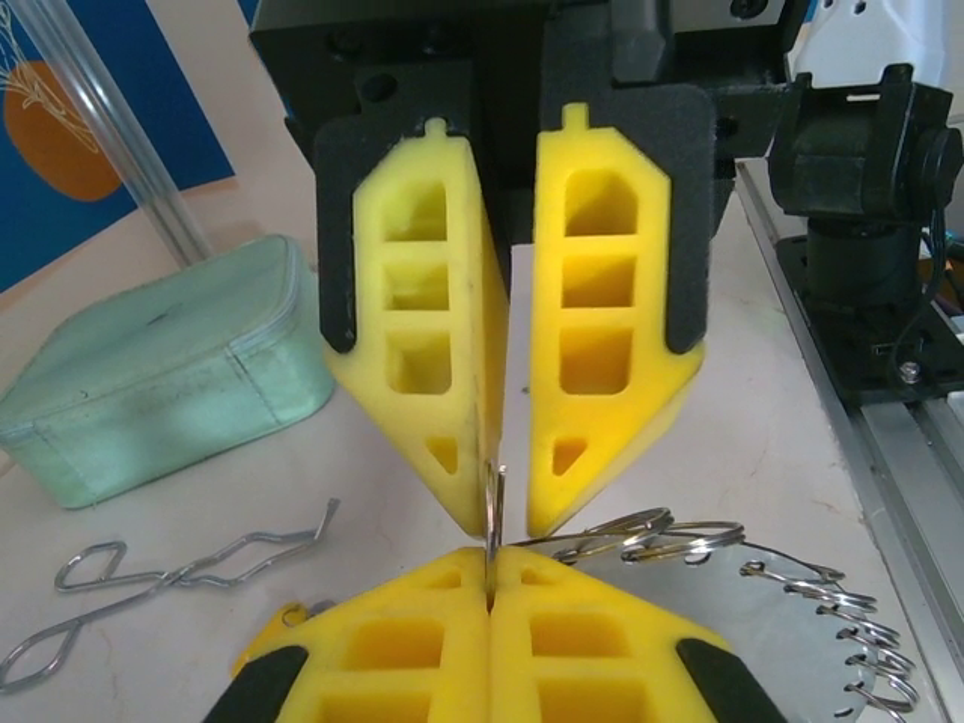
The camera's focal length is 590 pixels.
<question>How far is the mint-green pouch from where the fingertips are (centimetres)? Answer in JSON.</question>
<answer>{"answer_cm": 41.6}</answer>
